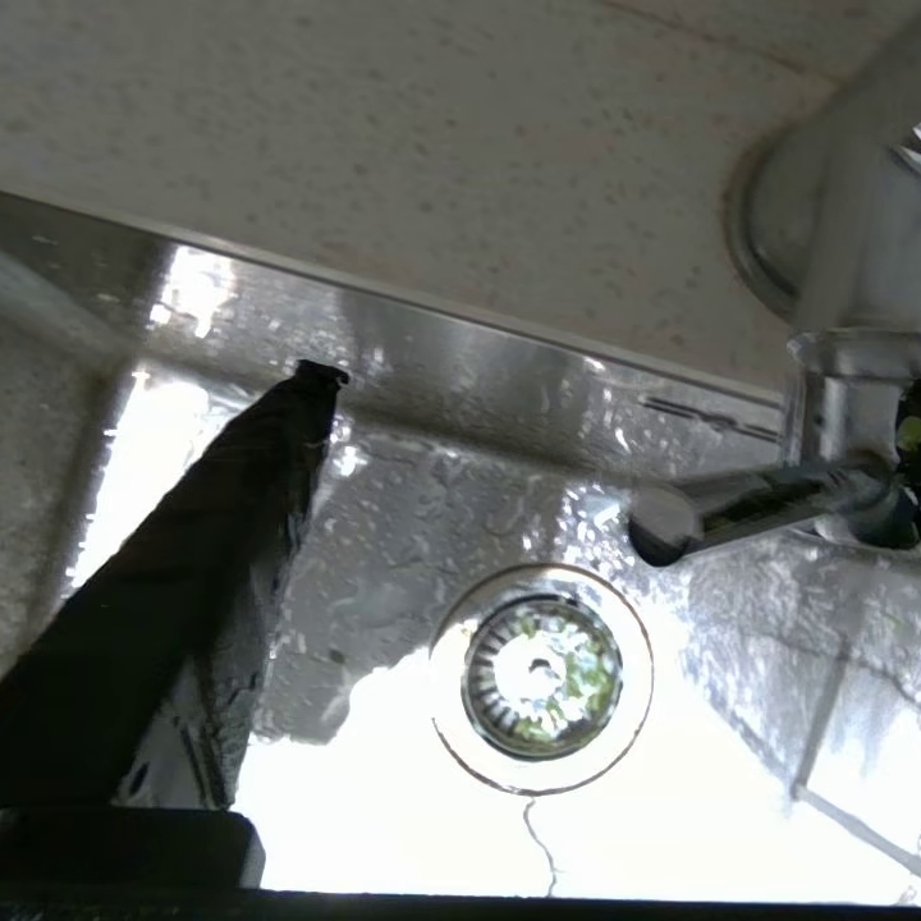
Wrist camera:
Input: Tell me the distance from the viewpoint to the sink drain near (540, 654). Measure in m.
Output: I'd say 0.405 metres.
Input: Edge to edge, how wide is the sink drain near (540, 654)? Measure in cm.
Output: That'd be about 10.6 centimetres.
